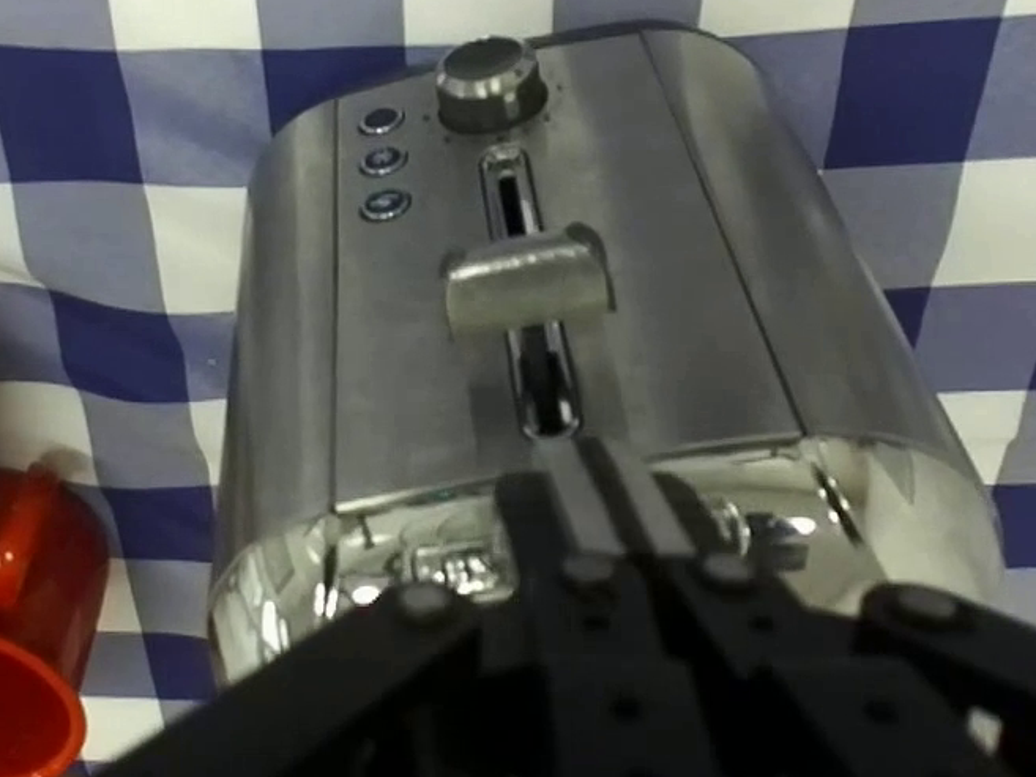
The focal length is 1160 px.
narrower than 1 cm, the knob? No
